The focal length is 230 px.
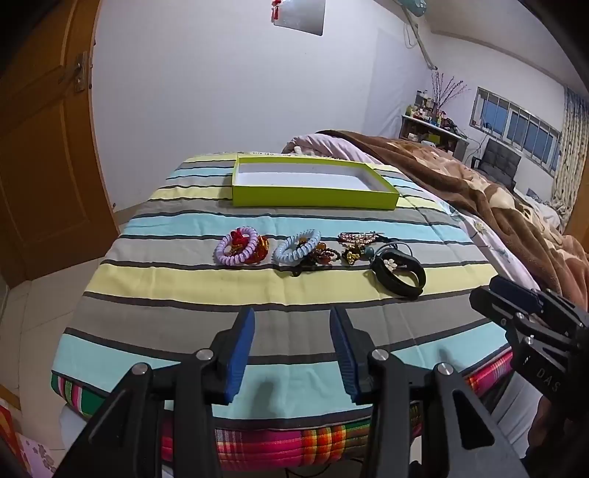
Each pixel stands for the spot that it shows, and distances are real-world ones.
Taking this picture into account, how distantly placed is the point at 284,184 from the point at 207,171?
0.174m

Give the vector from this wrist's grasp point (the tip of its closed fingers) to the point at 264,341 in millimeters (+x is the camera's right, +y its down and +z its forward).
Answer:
(-21, 36, 40)

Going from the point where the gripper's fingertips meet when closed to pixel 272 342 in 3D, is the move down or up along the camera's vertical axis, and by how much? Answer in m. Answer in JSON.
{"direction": "down", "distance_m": 0.037}

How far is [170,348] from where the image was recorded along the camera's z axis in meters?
0.152

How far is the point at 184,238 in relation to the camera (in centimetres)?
25.9

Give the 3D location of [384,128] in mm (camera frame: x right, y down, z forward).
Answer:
(979, -1300, 1956)

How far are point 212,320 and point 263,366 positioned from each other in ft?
0.199

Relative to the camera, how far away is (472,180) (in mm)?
831

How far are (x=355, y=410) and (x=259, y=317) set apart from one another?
11.0 centimetres

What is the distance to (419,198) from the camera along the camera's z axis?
1.405 ft

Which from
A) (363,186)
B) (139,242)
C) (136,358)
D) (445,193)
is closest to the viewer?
(136,358)

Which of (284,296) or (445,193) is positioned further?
(445,193)

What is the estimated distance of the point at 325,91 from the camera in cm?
137.4

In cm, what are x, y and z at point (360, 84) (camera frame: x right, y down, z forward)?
(60.0, -144.8, 147.5)

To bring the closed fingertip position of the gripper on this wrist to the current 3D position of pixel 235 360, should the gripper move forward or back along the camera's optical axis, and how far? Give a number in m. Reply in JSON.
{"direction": "back", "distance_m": 0.051}

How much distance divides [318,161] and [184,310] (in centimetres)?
39.4

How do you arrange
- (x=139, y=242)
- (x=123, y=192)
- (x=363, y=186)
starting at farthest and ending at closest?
1. (x=123, y=192)
2. (x=363, y=186)
3. (x=139, y=242)

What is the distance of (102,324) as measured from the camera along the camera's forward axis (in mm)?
151

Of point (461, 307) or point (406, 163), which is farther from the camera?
point (406, 163)

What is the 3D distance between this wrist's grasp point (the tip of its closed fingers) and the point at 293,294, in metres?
0.083

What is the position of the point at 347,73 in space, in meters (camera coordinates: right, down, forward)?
(0.451, -1.435, 1.347)

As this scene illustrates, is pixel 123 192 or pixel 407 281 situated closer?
pixel 407 281

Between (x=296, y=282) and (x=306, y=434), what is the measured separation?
0.471 ft

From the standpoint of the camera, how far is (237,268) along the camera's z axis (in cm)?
23.1

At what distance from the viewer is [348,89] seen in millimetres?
1459

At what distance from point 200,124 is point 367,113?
148.6cm

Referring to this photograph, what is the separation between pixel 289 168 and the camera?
0.447 metres
